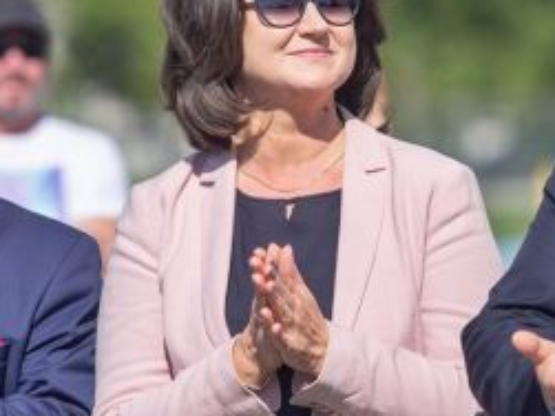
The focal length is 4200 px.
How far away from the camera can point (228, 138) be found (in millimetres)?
7697

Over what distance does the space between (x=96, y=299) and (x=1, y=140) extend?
6903 millimetres

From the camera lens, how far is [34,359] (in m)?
7.44

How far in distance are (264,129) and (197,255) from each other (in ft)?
1.04

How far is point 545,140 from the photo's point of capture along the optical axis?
245 ft

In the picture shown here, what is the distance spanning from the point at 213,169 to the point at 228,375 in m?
0.78

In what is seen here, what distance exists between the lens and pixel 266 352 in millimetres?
6915

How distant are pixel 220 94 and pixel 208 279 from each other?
0.42 metres

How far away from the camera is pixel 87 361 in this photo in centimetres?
757

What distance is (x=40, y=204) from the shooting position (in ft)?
47.3

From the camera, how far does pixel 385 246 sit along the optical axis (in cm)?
735

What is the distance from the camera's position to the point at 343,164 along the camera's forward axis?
300 inches

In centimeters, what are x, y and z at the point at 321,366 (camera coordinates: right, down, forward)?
(7, 26, 693)

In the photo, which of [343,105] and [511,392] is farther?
[343,105]

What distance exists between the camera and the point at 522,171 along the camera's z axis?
2927 inches

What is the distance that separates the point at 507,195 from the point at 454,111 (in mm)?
4994

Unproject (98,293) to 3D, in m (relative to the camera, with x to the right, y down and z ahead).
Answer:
(-0.33, 0.16, 7.68)

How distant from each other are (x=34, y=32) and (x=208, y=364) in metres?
7.66

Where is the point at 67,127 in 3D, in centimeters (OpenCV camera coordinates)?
(-74, -29, 1486)
